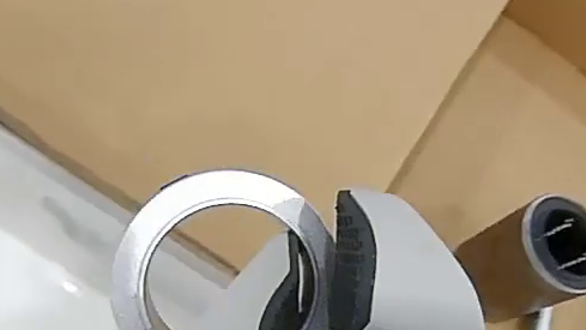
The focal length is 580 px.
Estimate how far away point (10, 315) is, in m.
0.260
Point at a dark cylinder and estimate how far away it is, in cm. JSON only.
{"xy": [539, 256], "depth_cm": 26.8}
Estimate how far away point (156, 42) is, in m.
0.259
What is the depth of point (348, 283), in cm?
11.0
